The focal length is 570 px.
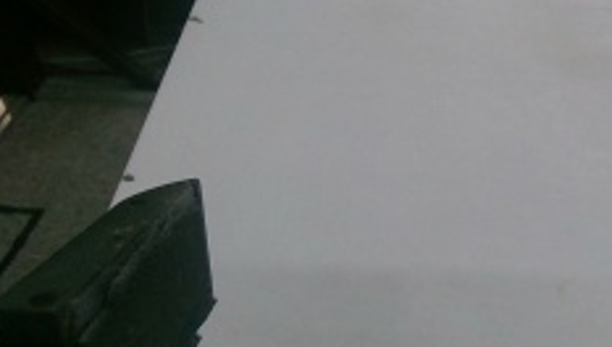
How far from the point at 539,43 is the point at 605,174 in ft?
0.36

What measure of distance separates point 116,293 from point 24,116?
4.710 ft

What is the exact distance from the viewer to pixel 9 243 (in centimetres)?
109.8

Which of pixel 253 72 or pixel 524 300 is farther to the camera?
pixel 253 72

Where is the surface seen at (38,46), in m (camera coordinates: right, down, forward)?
(-0.598, -0.288, 1.410)

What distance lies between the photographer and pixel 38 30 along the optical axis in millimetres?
1384

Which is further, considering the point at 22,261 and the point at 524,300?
the point at 22,261

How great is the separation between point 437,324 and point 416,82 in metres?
0.14

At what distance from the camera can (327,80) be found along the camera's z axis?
0.885 feet

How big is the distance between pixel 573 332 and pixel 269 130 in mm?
140

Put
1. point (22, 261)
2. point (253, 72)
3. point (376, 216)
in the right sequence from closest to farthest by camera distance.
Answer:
1. point (376, 216)
2. point (253, 72)
3. point (22, 261)

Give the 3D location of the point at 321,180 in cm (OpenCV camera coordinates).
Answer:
(0.7, 0.3, 21.8)

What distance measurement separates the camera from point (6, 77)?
1368mm

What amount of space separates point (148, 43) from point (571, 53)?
125.5 cm

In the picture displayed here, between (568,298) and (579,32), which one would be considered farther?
(579,32)

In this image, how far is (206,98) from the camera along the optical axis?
0.844 feet

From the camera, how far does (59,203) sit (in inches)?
46.20

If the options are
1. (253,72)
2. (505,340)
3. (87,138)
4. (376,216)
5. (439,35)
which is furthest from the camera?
(87,138)

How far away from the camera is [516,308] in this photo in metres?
0.17

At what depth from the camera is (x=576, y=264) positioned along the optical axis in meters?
0.19

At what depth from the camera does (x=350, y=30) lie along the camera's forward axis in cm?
30.7

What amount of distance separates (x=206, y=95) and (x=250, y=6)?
0.09 m

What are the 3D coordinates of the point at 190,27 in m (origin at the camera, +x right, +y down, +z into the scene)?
(-0.057, -0.074, 0.306)
